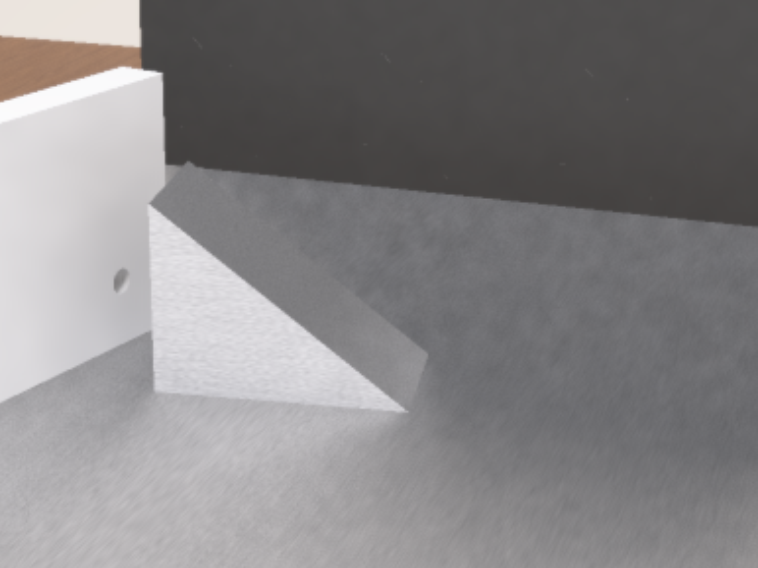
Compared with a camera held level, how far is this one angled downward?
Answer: 20 deg.
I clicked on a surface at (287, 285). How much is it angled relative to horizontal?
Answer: 38 deg.
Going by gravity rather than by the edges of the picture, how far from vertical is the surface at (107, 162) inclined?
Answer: 0 deg.
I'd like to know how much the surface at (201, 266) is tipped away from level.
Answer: 90 deg.
